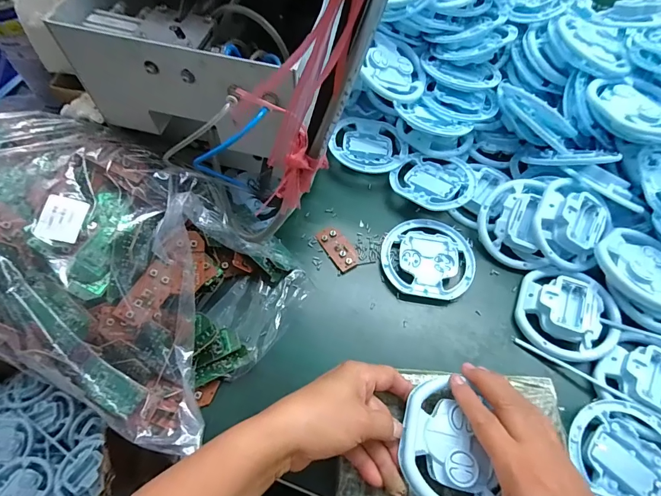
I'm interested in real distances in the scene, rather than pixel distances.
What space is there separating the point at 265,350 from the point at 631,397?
35.6cm

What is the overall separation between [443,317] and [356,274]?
0.349ft

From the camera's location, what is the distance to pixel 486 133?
1.711ft

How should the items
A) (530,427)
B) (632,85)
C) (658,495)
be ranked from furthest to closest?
(632,85) → (658,495) → (530,427)

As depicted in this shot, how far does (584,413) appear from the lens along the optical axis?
0.352 metres

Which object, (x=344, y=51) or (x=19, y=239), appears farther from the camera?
(x=19, y=239)

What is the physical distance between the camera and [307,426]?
0.263 metres

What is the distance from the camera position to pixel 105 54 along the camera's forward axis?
0.339 metres

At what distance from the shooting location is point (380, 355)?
386 mm

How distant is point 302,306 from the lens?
0.408 metres

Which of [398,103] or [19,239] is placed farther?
[398,103]

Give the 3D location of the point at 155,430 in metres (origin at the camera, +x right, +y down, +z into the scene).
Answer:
(-0.148, 0.154, 0.324)

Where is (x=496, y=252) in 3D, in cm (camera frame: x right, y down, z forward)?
(19.4, 0.5, 44.0)

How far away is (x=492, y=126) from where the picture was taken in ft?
1.703

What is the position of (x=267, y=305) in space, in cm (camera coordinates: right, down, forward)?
(-6.7, 6.2, 41.1)

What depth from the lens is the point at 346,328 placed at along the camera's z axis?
397 millimetres

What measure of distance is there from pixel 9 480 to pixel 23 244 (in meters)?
0.618

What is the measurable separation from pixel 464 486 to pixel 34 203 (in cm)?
43.0

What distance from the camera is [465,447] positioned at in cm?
30.5

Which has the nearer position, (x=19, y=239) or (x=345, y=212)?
(x=19, y=239)

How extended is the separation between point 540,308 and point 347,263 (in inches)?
8.36

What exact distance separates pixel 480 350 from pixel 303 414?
8.66 inches

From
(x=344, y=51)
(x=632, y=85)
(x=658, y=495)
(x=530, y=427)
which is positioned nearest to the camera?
(x=344, y=51)
